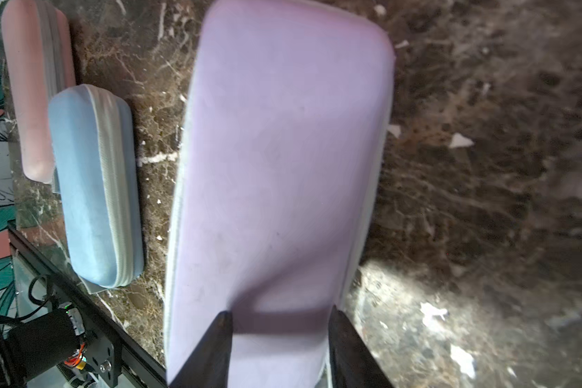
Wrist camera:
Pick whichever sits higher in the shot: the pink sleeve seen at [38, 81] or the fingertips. the pink sleeve seen at [38, 81]
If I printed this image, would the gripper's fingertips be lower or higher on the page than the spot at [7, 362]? higher
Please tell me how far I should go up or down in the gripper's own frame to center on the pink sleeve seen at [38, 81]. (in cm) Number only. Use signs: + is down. -7.2
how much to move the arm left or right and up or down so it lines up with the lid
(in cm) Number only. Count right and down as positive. (0.1, -6.6)
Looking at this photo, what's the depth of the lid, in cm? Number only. 8.4
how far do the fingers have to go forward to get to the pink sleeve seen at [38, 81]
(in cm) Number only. 18.7
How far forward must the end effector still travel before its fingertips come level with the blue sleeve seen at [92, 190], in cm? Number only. 11.4
